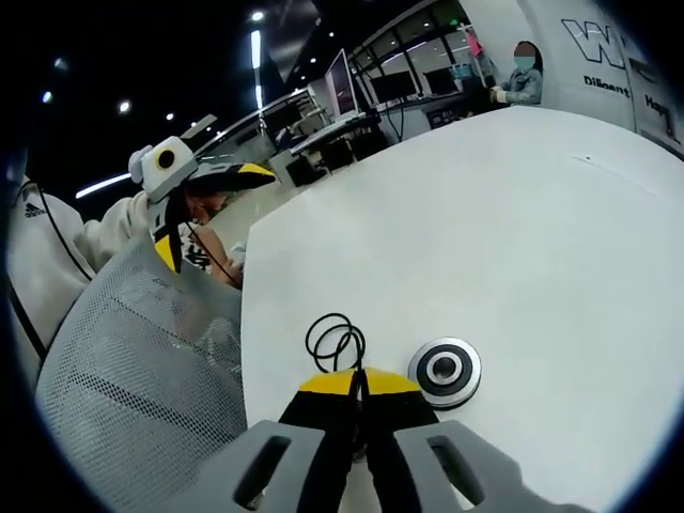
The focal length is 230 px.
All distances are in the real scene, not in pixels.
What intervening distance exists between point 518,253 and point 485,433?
14.3cm

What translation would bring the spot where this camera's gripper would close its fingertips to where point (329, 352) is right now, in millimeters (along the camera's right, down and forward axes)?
(-21, 8, 41)

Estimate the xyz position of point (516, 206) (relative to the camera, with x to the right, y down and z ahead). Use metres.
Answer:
(0.181, -0.061, 0.196)

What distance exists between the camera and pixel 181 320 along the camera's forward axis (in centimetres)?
19.6

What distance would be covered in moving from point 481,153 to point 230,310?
0.488m

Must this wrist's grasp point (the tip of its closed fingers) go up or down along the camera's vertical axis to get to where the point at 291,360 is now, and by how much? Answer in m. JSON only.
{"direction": "down", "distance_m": 0.021}

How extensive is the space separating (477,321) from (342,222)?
0.233 meters

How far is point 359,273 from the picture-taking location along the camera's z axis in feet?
0.728

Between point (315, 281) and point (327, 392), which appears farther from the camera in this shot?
point (315, 281)

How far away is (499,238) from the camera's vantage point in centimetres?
17.6

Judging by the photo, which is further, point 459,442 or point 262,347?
point 262,347

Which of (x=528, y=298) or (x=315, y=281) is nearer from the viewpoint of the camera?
(x=528, y=298)

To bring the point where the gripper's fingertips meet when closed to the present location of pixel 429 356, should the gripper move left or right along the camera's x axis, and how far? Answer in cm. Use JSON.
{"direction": "right", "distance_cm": 3.9}

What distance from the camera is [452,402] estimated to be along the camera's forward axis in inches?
3.55

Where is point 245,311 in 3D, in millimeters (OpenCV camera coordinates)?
(-134, 62, 257)

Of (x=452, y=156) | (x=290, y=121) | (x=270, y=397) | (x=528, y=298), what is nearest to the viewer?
(x=528, y=298)

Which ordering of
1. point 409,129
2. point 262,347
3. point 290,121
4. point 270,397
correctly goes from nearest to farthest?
point 270,397 < point 262,347 < point 409,129 < point 290,121

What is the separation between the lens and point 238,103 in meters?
3.409

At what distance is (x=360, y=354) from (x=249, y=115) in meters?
5.565

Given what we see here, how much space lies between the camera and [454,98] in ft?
4.860

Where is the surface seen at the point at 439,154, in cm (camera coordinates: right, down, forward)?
(17.6, -21.7, 39.4)

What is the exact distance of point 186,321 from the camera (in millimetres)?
201

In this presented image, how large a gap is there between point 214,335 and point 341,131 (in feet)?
2.161

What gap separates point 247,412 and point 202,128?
17.949 ft

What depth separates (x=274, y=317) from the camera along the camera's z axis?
0.738 ft

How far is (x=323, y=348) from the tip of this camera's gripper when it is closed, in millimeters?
53

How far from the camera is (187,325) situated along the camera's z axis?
199 millimetres
